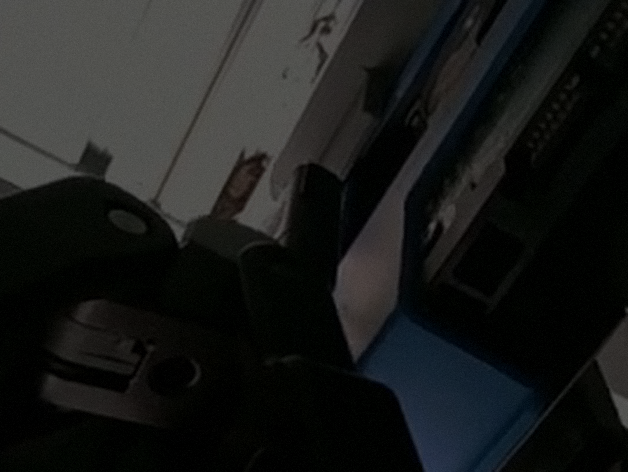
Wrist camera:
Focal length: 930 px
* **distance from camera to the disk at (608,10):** 0.101 meters
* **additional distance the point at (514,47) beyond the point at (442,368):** 0.023 meters
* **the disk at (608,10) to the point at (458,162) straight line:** 0.034 meters
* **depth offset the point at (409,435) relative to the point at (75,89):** -0.176 meters
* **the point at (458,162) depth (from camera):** 0.130 meters
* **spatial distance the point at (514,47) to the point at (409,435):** 0.065 meters
